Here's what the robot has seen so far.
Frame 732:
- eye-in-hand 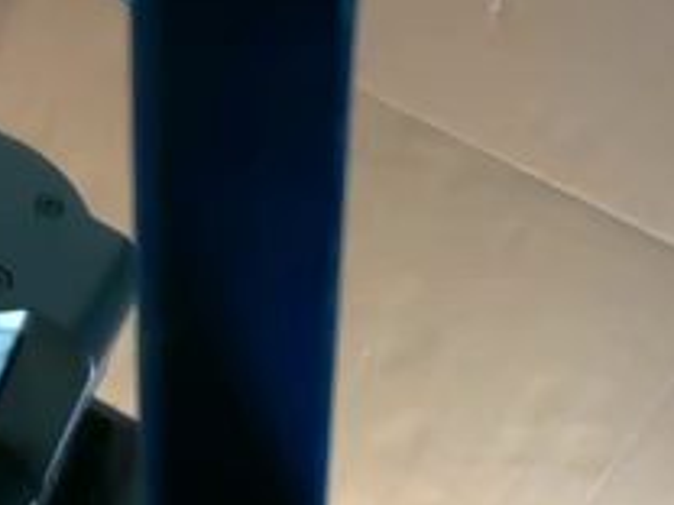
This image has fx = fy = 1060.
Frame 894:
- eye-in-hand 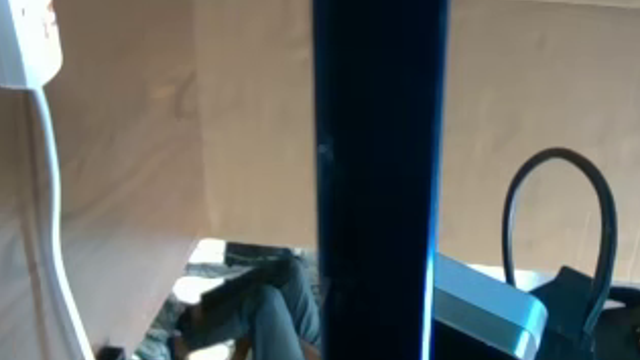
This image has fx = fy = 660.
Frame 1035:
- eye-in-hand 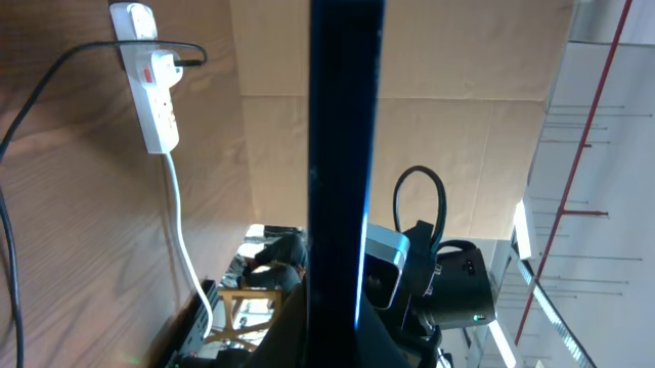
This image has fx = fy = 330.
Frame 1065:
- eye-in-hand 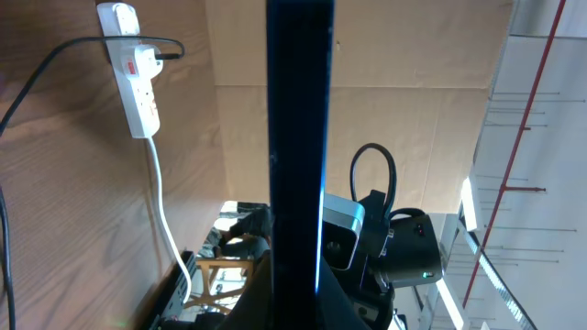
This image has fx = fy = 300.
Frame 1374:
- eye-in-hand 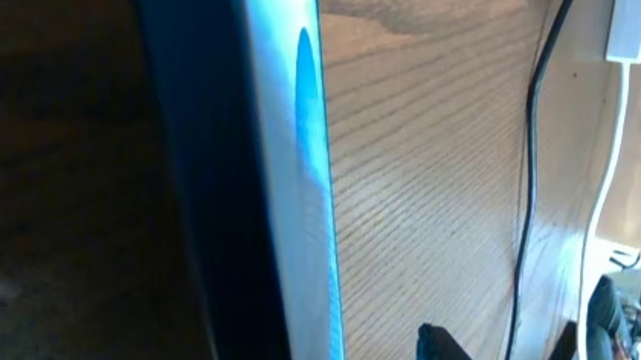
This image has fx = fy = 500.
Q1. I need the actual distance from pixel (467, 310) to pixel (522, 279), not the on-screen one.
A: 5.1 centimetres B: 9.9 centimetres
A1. B

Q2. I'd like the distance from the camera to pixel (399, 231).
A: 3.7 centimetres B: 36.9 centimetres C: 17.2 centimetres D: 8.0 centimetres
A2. C

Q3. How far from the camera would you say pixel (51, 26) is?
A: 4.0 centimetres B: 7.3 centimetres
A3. B

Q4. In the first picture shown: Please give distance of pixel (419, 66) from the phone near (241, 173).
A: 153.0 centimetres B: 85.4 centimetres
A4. B

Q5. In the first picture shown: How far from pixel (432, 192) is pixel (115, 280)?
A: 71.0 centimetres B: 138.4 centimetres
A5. A

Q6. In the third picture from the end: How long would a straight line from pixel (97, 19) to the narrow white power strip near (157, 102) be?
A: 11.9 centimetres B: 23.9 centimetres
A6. A

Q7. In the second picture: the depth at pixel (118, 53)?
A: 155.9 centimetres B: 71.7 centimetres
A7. B

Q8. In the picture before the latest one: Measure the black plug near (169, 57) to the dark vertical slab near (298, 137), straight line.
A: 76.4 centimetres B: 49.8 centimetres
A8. B

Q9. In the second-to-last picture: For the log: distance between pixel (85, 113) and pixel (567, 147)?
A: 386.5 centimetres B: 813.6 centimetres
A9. A

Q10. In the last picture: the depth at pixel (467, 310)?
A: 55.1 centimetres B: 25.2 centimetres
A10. B

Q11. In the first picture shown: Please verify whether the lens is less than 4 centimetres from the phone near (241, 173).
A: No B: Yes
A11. A

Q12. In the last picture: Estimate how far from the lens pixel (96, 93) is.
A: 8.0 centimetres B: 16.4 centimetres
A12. A

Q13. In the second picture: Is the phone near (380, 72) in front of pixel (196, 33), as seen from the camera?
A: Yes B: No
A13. A

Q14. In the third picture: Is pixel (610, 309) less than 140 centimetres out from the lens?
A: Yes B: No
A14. B

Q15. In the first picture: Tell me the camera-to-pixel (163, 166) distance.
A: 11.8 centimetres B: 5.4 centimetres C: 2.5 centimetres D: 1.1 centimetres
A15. B

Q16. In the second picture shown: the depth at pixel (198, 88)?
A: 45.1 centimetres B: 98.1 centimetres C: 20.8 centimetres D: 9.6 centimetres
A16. B

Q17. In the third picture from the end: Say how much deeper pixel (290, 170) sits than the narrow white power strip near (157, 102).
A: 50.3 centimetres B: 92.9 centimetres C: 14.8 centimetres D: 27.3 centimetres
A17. A

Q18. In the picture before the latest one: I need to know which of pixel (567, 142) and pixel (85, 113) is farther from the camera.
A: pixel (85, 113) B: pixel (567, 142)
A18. B

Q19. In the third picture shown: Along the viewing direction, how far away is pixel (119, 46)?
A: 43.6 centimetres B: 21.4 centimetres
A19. A

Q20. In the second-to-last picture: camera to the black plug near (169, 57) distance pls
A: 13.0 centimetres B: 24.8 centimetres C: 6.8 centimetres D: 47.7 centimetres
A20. D

